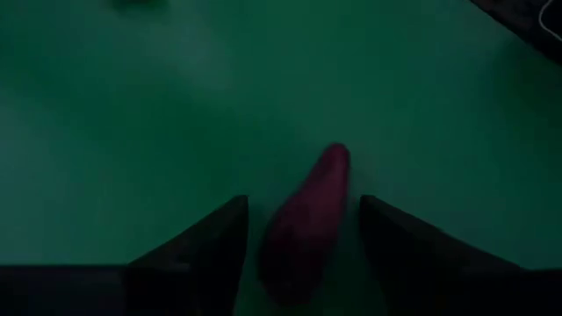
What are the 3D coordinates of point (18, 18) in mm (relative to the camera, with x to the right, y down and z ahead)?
(-163, -87, 174)

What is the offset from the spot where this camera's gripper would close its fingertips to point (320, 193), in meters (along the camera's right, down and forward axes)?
(0.003, -0.008, -0.013)

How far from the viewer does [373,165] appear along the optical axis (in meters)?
0.115

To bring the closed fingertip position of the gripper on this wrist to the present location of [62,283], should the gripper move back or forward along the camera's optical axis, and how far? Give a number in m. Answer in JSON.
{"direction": "back", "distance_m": 0.075}

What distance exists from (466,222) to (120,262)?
0.136m

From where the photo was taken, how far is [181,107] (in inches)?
5.37

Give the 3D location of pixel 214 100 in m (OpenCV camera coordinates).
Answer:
(-0.033, -0.029, 0.135)

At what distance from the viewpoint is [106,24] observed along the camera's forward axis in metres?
0.162

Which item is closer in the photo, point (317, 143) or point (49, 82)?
point (317, 143)

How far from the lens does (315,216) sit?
94mm

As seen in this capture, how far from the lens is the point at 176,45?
5.91 inches

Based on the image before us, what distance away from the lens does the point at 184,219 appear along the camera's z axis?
0.388 feet

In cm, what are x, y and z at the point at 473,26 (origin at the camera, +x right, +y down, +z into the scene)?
(8.8, -6.2, 13.0)

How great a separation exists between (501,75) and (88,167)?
0.623 feet

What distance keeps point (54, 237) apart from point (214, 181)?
2.96 inches

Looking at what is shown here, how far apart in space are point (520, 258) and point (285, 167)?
3.55 inches

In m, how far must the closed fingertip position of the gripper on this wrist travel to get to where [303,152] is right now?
0.025

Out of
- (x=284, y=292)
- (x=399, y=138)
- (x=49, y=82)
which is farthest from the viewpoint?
(x=49, y=82)

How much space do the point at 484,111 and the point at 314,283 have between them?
0.098m

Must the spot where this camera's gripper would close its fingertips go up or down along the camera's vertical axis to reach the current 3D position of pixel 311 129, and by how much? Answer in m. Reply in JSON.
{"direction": "up", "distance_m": 0.033}

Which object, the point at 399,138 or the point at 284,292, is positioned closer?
the point at 284,292

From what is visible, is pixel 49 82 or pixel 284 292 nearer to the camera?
pixel 284 292

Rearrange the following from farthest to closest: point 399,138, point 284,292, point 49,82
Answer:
1. point 49,82
2. point 399,138
3. point 284,292

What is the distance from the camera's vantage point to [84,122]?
14.1 cm

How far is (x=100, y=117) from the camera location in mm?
141

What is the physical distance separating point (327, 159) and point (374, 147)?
0.081ft

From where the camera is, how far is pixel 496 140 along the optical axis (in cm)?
11.2
